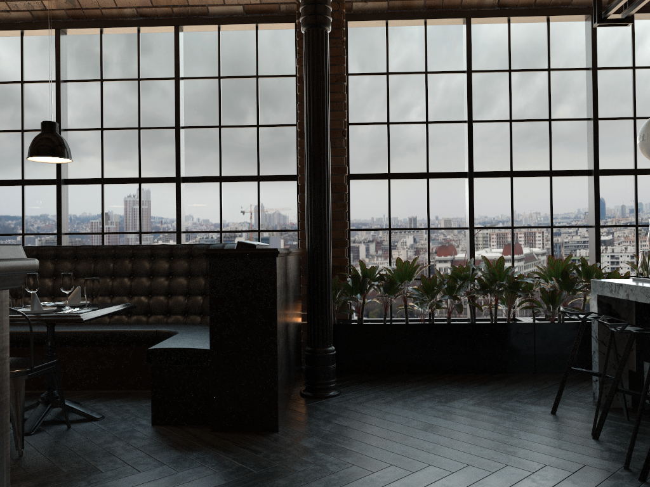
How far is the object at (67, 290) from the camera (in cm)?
386.0
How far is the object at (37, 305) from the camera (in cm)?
366.7
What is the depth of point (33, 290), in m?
3.856
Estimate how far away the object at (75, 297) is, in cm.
411.1
